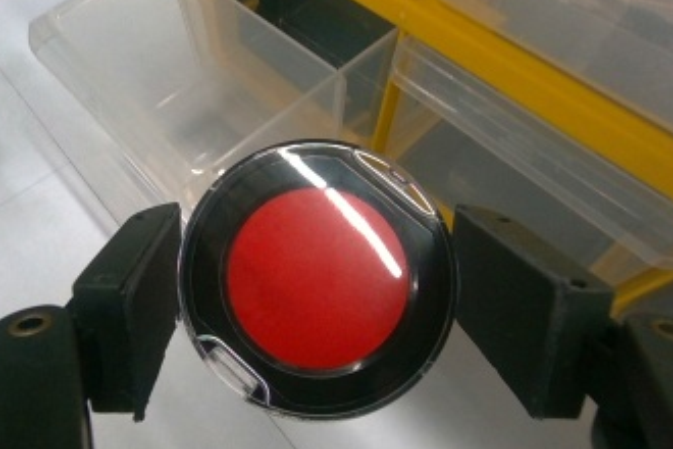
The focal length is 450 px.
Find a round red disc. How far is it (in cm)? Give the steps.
Location: (319, 276)
Opposite edges: (253, 213), (381, 342)
Size in the image = sqrt((381 - 253)^2 + (342 - 213)^2) = 182 px
True size: about 3.3 cm
Depth = focal length * true size / size in the image = 450 * 3.3 / 182 = 8.2 cm
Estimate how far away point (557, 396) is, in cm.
6.9
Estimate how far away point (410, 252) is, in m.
0.082
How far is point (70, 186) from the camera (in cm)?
27.2
